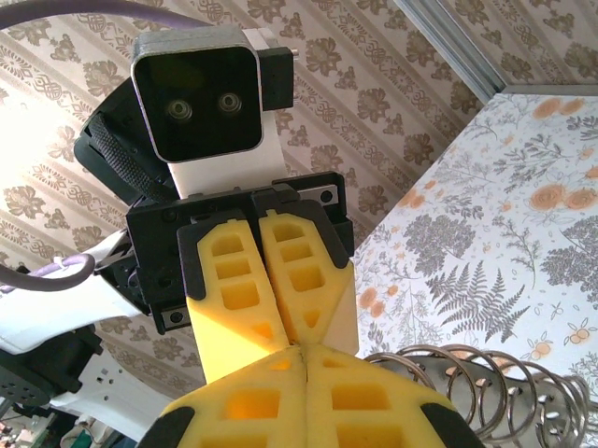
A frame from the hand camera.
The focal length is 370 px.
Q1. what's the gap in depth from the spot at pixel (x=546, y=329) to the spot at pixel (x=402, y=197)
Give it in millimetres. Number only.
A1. 437

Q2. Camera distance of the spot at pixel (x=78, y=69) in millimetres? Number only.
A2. 624

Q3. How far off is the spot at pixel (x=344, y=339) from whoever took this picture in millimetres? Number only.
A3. 112

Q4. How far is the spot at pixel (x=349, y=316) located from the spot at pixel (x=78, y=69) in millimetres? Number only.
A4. 713

